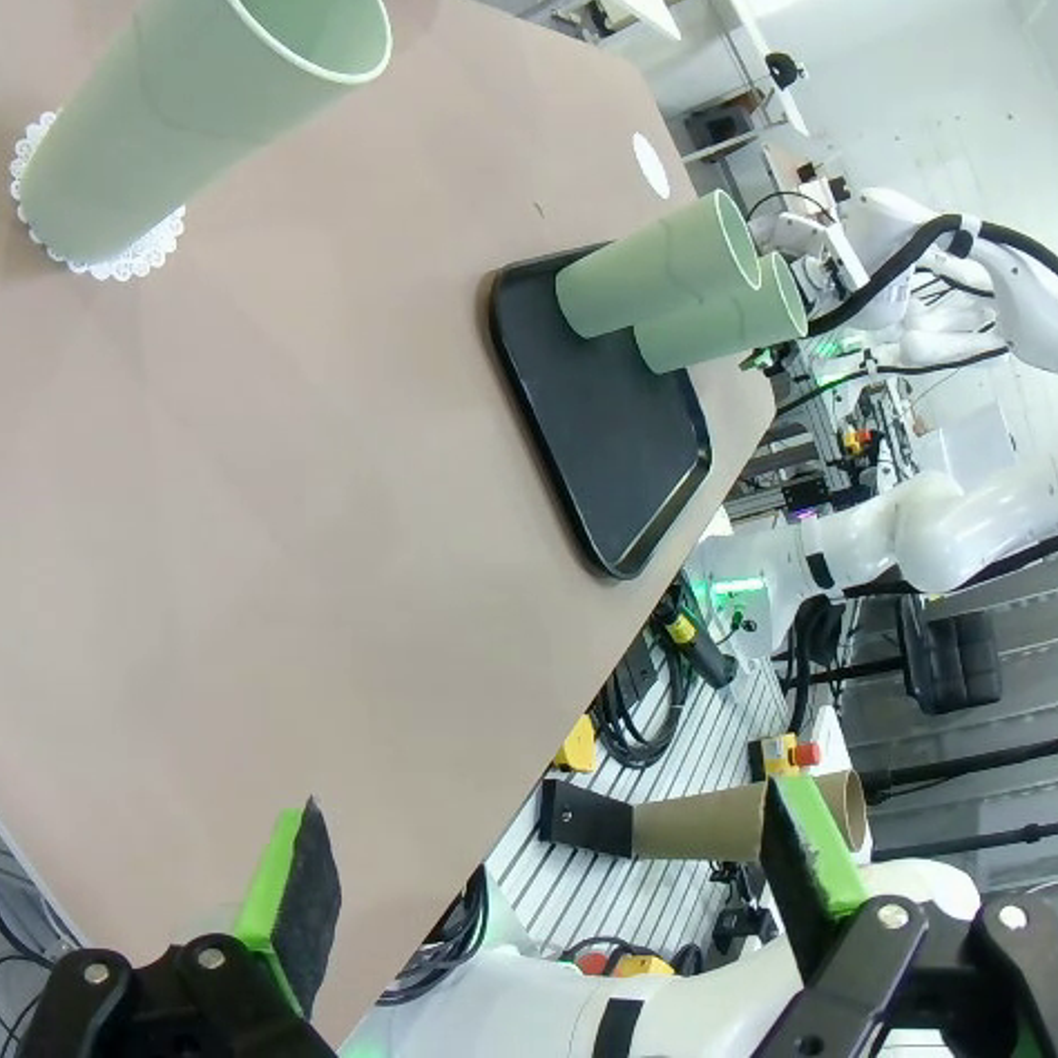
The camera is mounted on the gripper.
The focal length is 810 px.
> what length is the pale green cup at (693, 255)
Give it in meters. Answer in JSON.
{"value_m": 0.170}
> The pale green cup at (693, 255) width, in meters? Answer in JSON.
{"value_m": 0.069}
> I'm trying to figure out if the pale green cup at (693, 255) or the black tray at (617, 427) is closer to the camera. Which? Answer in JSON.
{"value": "pale green cup"}
